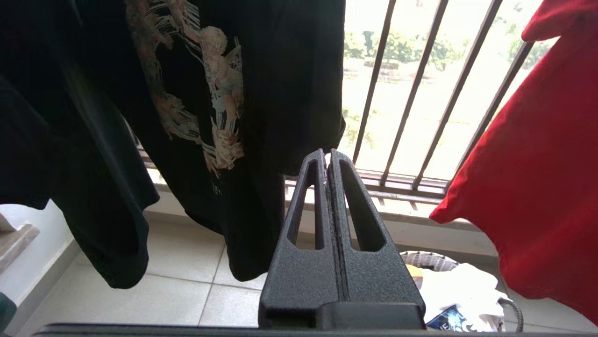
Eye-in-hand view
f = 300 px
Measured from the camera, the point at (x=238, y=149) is 354mm away.
